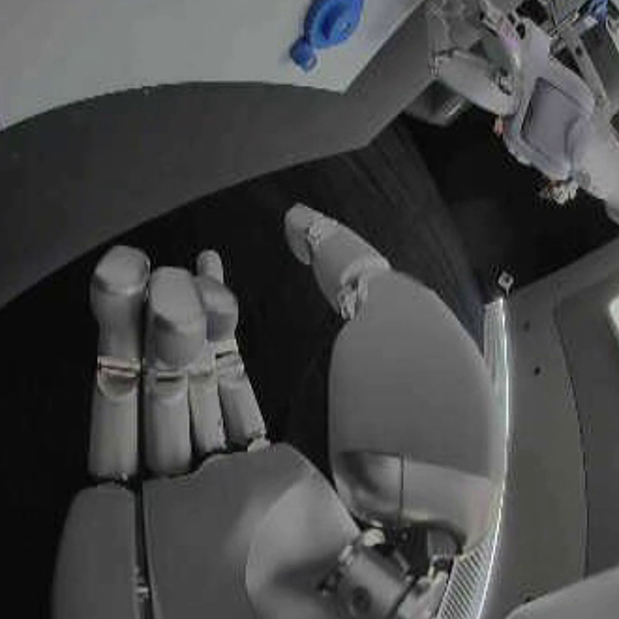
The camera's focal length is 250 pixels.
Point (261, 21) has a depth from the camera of 5.3 in.
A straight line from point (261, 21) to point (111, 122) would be 4.8 in long.
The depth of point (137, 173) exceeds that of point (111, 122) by 2.6 in.
